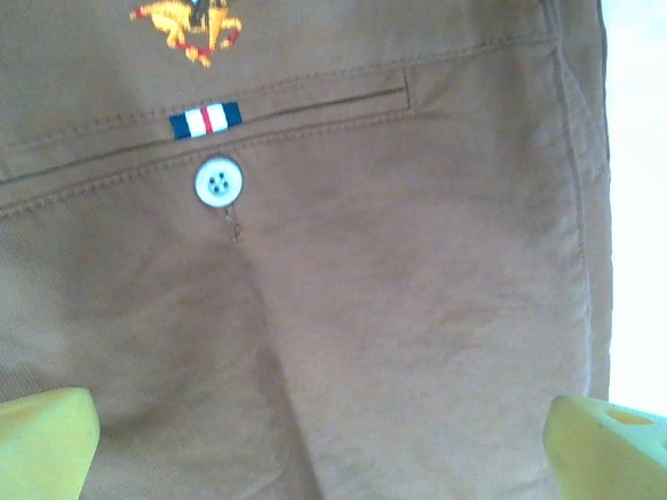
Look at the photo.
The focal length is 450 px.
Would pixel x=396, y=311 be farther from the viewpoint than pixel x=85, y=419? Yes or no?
yes
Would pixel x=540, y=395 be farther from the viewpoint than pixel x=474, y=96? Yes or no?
yes
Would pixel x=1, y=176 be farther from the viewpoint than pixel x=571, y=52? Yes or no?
no
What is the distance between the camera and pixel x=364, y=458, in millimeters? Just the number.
216
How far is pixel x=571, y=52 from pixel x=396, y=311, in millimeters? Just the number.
135
